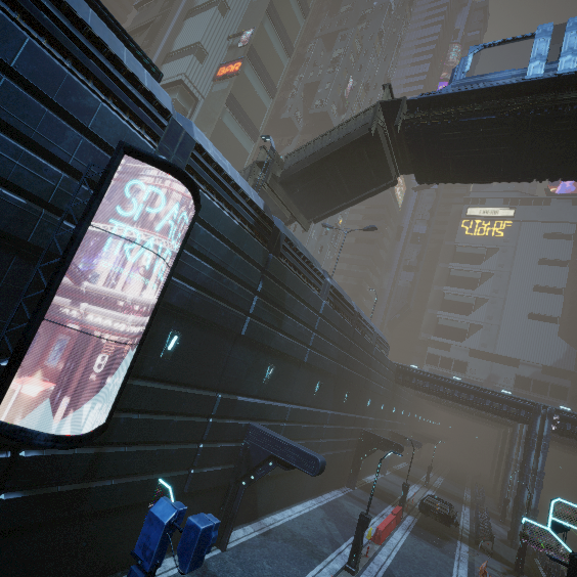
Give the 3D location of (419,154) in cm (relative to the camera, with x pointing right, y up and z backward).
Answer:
(678, 690, -1743)

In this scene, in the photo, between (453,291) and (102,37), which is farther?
(453,291)

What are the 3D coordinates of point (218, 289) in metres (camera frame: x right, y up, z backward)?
(-2.47, -0.03, -11.33)

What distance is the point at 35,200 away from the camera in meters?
6.61

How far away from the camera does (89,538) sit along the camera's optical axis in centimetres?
885

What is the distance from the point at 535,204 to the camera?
76.0 m

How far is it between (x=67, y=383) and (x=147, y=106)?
7349mm

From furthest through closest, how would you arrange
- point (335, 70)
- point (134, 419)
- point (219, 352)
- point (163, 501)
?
1. point (335, 70)
2. point (219, 352)
3. point (134, 419)
4. point (163, 501)

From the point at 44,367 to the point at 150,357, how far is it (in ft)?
9.42

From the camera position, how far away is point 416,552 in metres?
19.5

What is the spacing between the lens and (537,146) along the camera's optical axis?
48.7 feet

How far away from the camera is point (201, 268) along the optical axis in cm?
1053

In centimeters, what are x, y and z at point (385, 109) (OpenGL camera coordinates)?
(475, 882, -1664)

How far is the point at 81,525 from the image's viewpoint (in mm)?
8601

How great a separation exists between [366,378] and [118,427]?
75.3ft

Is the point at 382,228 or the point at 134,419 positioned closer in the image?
the point at 134,419

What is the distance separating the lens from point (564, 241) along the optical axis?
68981 mm

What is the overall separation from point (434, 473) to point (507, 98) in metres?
55.0

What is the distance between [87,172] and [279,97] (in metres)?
52.3

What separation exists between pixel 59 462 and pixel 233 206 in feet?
30.0

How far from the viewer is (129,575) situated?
4.35 meters

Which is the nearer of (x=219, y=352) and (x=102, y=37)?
(x=102, y=37)

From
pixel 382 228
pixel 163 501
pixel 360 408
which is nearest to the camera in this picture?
pixel 163 501
